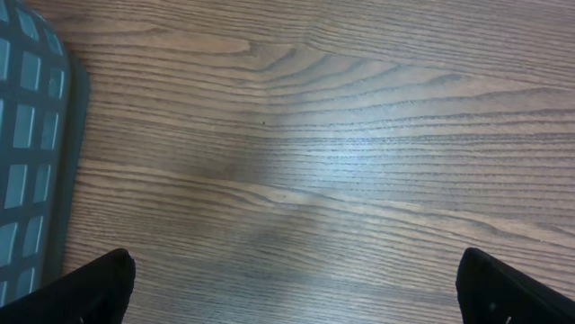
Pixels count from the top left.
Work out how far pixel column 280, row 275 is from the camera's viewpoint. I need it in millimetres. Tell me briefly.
Pixel column 280, row 275 sits 249 millimetres from the camera.
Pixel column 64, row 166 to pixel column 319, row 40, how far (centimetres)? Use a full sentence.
The actual distance between pixel column 64, row 166 and pixel column 319, row 40 is close to 23.6 centimetres.
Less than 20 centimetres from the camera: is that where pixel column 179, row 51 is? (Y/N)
N
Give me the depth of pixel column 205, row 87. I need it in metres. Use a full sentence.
The camera sees pixel column 205, row 87 at a depth of 0.252 metres.
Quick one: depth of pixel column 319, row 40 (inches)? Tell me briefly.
The depth of pixel column 319, row 40 is 10.0 inches.
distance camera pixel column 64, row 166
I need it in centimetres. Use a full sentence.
Pixel column 64, row 166 has a depth from the camera of 23.4 centimetres.
